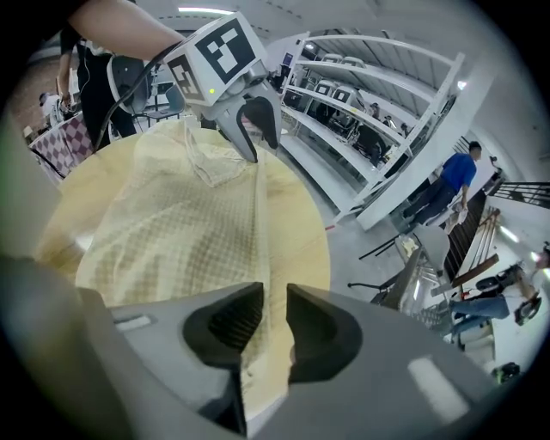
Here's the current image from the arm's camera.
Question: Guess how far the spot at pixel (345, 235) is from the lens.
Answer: 1.38 m

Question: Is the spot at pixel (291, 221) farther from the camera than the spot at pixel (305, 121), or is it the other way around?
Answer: the spot at pixel (305, 121)

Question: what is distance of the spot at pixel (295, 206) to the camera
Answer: 0.23 m

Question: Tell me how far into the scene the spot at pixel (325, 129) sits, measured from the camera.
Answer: 1.62 m

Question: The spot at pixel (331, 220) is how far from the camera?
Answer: 1.46 m

